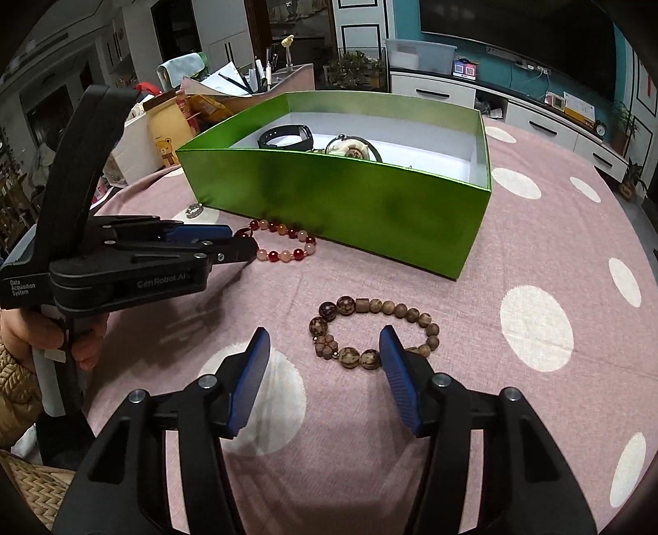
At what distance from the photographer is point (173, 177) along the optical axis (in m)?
0.332

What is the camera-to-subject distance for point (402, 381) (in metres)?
0.077

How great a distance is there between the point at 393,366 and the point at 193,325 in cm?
13.9

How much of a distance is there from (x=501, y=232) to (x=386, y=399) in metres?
0.175

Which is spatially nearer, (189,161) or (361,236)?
(361,236)

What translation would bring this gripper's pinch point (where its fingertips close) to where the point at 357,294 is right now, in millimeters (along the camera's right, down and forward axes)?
(20, -19, 36)

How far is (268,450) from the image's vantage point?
4.17 inches

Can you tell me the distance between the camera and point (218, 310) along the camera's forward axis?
167 mm

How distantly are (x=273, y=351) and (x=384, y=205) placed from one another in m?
0.110

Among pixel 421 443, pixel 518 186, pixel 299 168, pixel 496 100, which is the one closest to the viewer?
pixel 421 443

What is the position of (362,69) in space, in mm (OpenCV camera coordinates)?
(277, -1495, 1473)

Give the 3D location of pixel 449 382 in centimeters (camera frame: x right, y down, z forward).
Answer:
(4.0, 3.7, 6.8)

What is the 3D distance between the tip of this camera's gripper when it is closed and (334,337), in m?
0.018

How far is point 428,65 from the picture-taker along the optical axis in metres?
1.194

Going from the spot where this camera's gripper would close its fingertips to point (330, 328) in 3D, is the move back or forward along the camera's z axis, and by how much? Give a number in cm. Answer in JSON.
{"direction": "forward", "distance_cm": 2.2}

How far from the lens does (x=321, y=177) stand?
153 mm

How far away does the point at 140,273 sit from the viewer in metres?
0.087

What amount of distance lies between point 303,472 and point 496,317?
0.491 feet

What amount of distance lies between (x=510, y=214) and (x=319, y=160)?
19.9 centimetres

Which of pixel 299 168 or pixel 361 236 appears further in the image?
pixel 361 236

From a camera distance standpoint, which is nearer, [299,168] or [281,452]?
[281,452]

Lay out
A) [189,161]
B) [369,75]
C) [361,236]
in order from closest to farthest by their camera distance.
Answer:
[361,236], [189,161], [369,75]

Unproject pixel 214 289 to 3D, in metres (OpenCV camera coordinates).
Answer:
(-0.085, 0.017, 0.180)

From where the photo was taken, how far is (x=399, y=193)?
0.441ft

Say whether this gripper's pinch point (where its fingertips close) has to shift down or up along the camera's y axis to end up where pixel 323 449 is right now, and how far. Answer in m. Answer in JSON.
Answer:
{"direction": "down", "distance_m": 0.056}

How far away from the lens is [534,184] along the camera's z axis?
234 mm

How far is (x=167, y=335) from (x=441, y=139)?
0.352 meters
